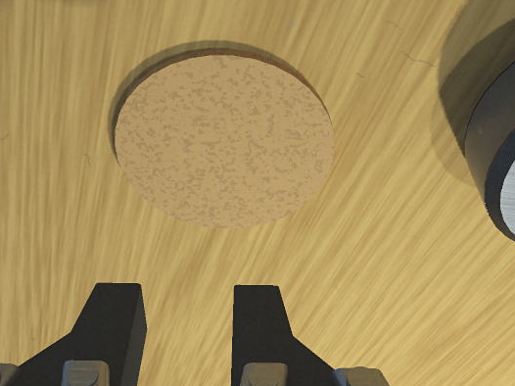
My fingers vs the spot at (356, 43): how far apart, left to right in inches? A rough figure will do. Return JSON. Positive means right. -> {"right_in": 2}
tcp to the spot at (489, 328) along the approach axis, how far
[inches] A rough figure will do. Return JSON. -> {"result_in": 5}
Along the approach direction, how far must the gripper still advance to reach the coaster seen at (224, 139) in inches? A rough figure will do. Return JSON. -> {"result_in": 4}
